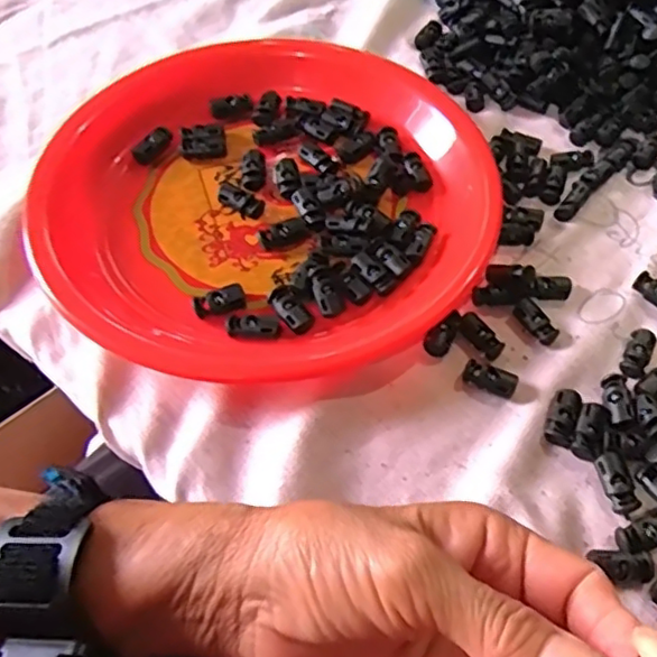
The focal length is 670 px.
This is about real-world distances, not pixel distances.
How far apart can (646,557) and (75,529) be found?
23.1 cm

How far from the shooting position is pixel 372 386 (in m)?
0.34

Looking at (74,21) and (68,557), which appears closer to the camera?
(68,557)

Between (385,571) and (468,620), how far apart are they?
0.03 meters

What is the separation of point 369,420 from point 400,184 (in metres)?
0.15

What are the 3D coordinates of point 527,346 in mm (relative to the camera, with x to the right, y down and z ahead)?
(107, 10, 353)

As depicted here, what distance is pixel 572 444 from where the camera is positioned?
12.47 inches

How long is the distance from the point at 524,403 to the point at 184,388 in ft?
0.56

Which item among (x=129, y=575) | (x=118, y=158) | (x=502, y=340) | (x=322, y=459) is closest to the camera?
(x=129, y=575)

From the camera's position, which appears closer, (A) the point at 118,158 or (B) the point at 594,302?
(B) the point at 594,302

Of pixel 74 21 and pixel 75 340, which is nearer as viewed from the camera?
pixel 75 340

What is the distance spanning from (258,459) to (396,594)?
0.432 ft

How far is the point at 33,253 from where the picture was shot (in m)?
0.37

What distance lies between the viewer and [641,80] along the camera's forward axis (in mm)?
442

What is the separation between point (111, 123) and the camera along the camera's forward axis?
16.62 inches

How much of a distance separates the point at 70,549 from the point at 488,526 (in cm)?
14.3

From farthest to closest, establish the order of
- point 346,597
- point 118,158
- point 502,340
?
1. point 118,158
2. point 502,340
3. point 346,597

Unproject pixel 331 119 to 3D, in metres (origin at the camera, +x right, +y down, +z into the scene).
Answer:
(0.003, -0.135, 0.436)

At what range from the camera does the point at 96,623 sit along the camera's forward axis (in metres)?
0.23

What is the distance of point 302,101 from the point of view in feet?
1.47

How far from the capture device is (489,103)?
0.46 m

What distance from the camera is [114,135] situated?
42.1 centimetres

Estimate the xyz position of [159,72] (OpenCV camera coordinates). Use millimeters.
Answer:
(-105, -162, 438)
